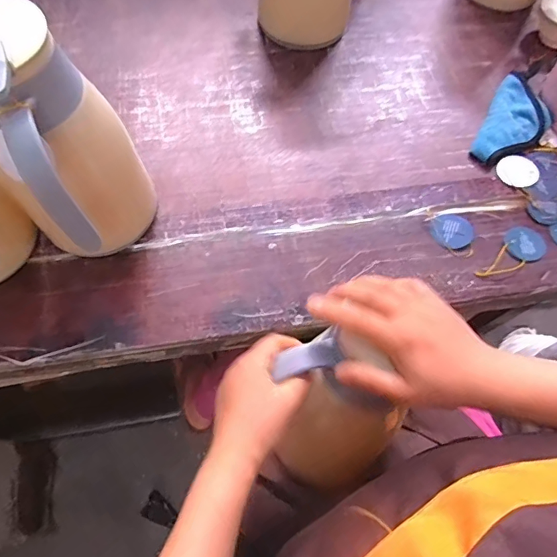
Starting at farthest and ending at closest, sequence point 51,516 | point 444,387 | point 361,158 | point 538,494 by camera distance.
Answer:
point 51,516 → point 361,158 → point 444,387 → point 538,494

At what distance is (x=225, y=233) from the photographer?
0.567m

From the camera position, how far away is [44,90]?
36.7cm

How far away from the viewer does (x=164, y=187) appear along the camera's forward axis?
58.5 cm

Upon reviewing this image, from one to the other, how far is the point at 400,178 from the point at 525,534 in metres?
0.484

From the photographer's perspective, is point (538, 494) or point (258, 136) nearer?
point (538, 494)

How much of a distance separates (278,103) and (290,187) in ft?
0.483

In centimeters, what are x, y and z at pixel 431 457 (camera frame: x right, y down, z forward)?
(11.4, 13.3, 33.7)

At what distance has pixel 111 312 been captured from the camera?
520mm

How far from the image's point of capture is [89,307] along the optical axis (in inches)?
20.52

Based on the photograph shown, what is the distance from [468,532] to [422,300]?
0.198 meters

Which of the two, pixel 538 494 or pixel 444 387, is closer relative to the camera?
pixel 538 494

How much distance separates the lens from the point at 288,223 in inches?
22.85

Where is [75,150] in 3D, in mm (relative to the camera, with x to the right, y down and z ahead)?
(-190, -120, 423)

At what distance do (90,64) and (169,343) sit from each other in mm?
448

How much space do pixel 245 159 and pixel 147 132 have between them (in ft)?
0.457

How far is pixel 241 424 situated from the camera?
37.2 centimetres

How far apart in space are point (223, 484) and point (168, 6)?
0.726 m

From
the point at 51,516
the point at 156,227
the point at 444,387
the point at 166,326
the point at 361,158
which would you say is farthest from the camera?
the point at 51,516

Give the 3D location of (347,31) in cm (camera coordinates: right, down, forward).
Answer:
(11.0, -39.7, 72.7)

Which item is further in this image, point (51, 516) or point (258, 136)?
point (51, 516)

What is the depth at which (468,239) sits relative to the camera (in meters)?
0.582

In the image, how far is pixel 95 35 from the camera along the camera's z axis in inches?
27.58
